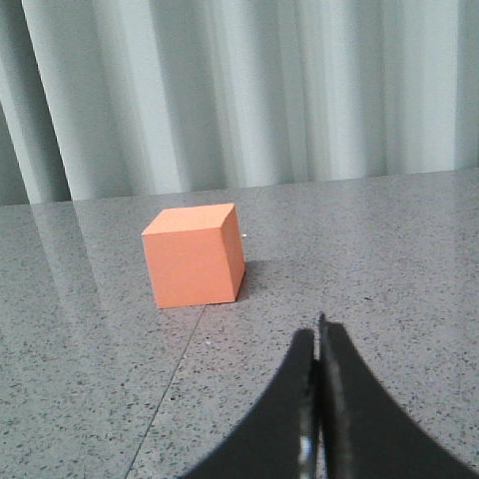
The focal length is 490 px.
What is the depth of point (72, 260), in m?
0.49
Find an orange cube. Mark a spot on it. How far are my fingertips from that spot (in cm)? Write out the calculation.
Where the fingertips would meet: pixel (323, 362), depth ≈ 11.7 cm
Orange cube: pixel (196, 254), depth ≈ 36.7 cm
Ahead = object depth − fingertip depth = 36.7 − 11.7 = 25.0 cm
Right of the fingertips ≈ -8.9 cm
Down from the fingertips ≈ -1.2 cm
Straight-line distance = √(ahead² + right² + down²) = √(25.0² + (-8.9)² + (-1.2)²) = 26.6 cm
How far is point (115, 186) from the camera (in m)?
0.73
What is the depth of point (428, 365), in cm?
28.3
